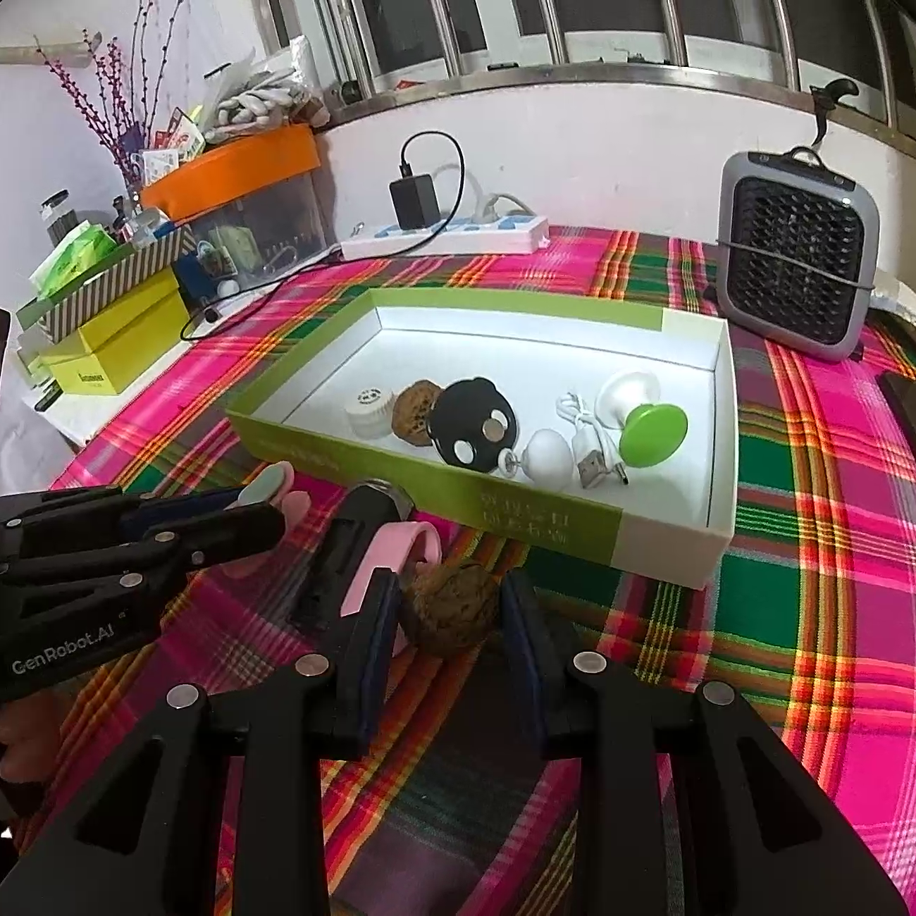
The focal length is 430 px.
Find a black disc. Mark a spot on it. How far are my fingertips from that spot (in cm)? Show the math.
Where the fingertips would meet: pixel (449, 591), depth ≈ 12.9 cm
Black disc: pixel (473, 430), depth ≈ 18.2 cm
Ahead = object depth − fingertip depth = 18.2 − 12.9 = 5.3 cm
Right of the fingertips ≈ 1.0 cm
Down from the fingertips ≈ -5.4 cm
Straight-line distance = √(ahead² + right² + down²) = √(5.3² + 1.0² + (-5.4)²) = 7.6 cm
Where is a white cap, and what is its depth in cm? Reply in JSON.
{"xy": [368, 413], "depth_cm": 20.9}
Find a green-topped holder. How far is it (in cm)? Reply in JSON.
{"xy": [652, 427], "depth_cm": 15.9}
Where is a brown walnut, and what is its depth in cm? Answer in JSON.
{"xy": [452, 617], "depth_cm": 10.8}
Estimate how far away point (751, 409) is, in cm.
18.7
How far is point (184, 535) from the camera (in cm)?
12.1
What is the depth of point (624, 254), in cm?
36.8
